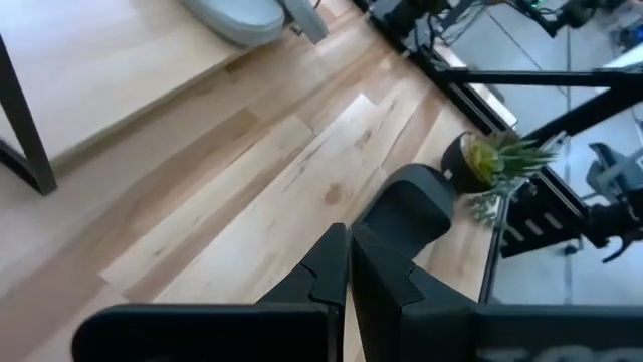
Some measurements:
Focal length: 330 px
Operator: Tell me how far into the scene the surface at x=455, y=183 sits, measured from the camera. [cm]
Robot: I'd say 51.2 cm.
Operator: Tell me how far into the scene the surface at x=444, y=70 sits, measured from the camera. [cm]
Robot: I'd say 65.5 cm.
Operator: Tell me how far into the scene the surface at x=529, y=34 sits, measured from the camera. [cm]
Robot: I'd say 364.8 cm.
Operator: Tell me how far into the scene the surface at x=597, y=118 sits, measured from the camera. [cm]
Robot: I'd say 56.7 cm.
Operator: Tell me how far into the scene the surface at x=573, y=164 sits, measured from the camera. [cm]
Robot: I'd say 267.9 cm.
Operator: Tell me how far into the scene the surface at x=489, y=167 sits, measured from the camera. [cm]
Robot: I'd say 47.9 cm.
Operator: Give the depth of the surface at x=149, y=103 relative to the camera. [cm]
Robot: Estimated at 28.5 cm.
